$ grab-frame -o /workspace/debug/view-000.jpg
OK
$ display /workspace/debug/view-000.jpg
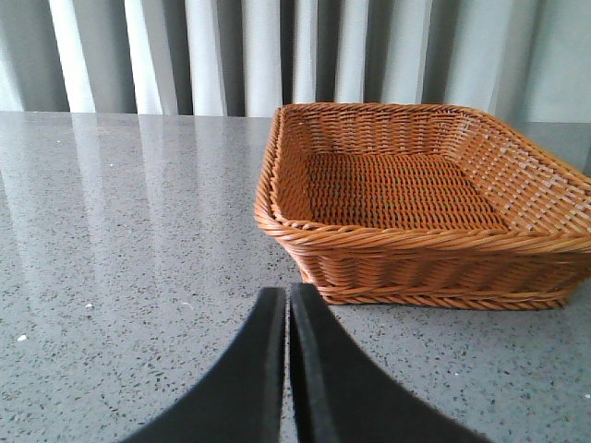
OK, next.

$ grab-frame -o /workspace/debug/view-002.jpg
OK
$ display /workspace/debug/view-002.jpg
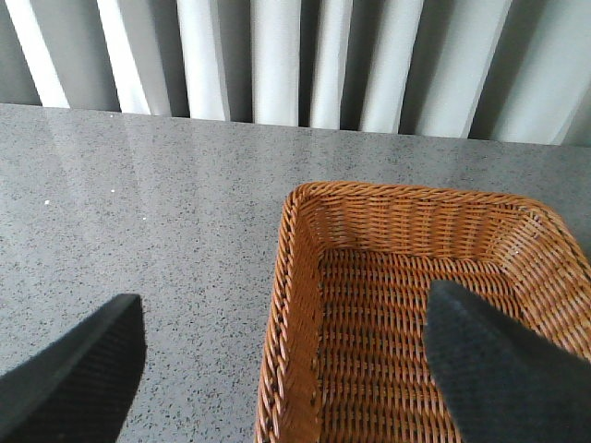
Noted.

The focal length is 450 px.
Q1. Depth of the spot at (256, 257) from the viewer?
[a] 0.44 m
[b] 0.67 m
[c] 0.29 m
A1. [a] 0.44 m

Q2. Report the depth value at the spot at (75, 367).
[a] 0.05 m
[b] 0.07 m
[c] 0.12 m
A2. [b] 0.07 m

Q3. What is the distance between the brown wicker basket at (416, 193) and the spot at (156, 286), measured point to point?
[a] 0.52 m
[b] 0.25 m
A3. [b] 0.25 m

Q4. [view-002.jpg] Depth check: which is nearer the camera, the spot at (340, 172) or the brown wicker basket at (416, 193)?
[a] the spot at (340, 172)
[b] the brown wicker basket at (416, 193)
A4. [b] the brown wicker basket at (416, 193)

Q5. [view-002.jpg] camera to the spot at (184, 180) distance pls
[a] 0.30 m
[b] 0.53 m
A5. [b] 0.53 m

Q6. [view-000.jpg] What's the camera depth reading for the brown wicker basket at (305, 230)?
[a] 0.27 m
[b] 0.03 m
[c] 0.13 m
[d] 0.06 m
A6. [a] 0.27 m

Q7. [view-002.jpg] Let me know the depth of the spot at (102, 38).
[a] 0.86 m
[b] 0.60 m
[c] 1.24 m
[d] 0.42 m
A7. [b] 0.60 m

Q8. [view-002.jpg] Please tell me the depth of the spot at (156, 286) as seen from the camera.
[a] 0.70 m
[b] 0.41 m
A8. [b] 0.41 m

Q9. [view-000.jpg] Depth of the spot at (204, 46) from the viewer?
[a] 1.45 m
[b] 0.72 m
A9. [b] 0.72 m

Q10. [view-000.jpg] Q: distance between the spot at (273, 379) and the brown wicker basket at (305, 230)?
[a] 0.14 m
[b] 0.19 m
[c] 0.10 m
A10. [b] 0.19 m

